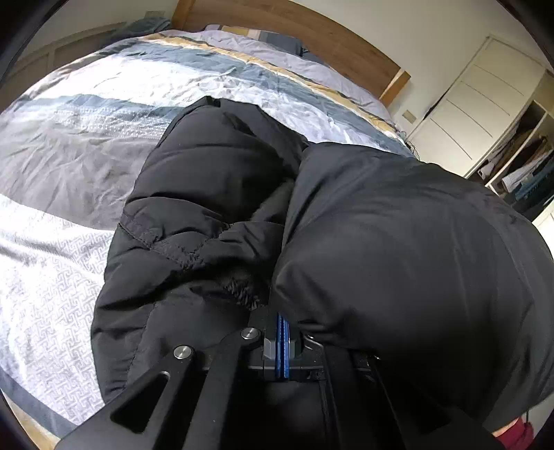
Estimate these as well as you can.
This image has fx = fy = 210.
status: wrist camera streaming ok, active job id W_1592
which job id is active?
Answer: The active job id is W_1592.
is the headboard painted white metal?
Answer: No, it's brown and looks like wood
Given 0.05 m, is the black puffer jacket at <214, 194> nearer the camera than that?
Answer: no
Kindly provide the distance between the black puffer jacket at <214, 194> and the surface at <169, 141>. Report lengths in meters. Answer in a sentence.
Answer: Going straight from the black puffer jacket at <214, 194> to the surface at <169, 141> covers 0.060 m.
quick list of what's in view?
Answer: A bed with patterned bedding and a wooden headboard, some puffy quilted fabric, a pale cabinet with open shelves, and the gripper.
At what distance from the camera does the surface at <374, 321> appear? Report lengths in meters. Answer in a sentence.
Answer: In camera coordinates, the surface at <374, 321> has a depth of 0.063 m.
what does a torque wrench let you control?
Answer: How tightly a fastener is turned
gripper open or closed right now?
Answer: Looks closed, or nearly so
